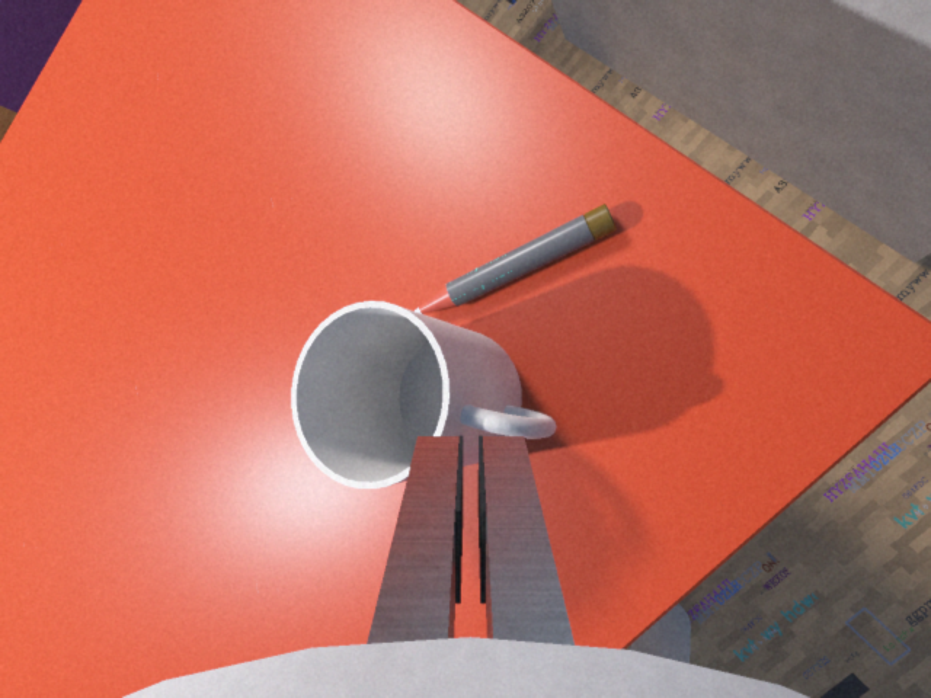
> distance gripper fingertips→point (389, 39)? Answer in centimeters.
Distance is 39.6 centimeters.
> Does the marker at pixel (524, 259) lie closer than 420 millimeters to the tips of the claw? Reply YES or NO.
YES.
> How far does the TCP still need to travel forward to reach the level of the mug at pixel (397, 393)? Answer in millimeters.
Looks like 235 millimeters.
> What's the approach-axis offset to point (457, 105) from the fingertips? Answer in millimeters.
Still 295 millimeters.
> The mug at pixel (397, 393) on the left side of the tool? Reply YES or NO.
YES.
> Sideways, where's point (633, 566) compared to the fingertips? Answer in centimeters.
My estimate is 9.3 centimeters right.
